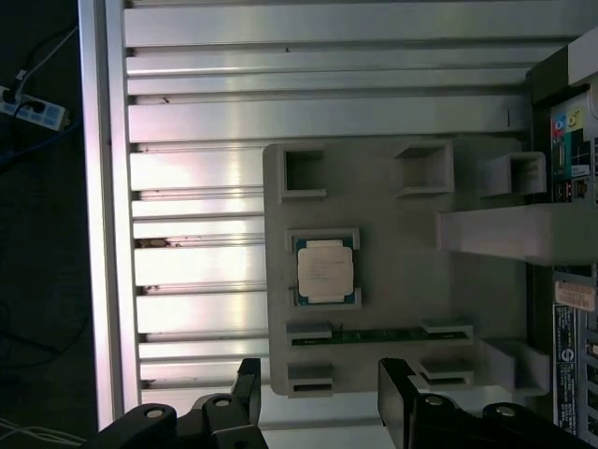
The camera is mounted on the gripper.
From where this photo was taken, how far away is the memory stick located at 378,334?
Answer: Its depth is about 30.0 centimeters.
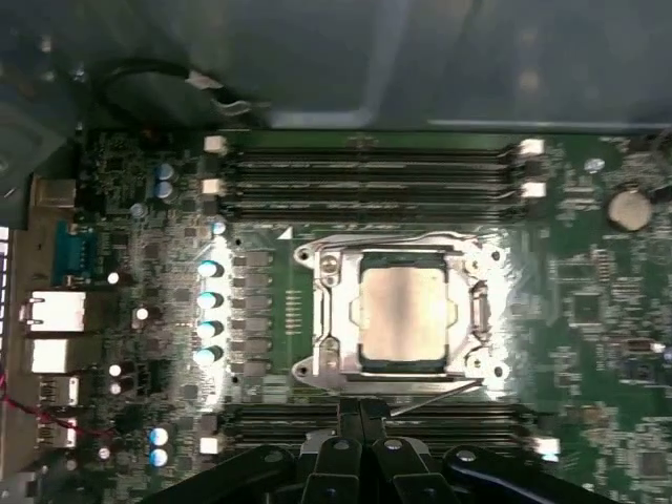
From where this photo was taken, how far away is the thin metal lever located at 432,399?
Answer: Its depth is about 19.9 centimeters.
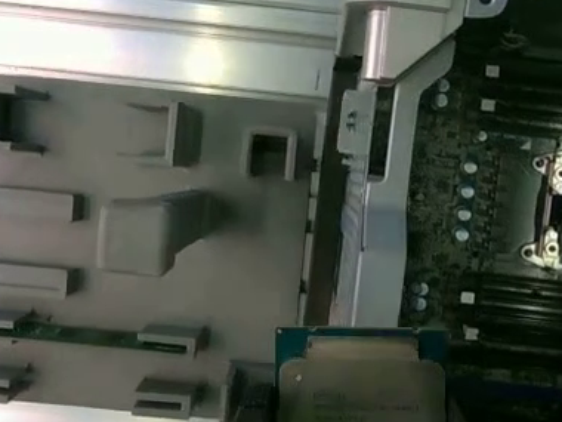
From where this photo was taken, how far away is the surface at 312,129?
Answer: Its depth is about 37.1 centimeters.
